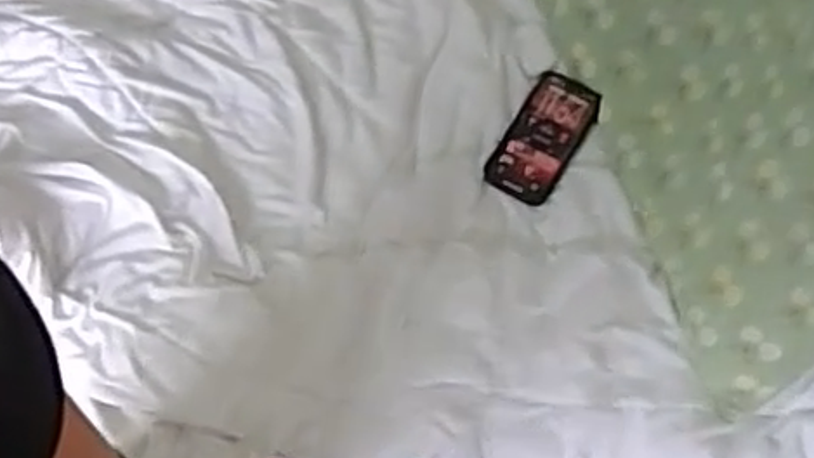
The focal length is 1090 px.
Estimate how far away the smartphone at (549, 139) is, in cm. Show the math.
Edge pixels: (579, 80), (507, 197)
Physical size across the view ≈ 15.0 cm
Apparent size = sqrt((579 - 507)^2 + (197 - 80)^2) = 137 px
Depth = focal length * physical size / apparent size = 1090 * 15.0 / 137 = 119.3 cm
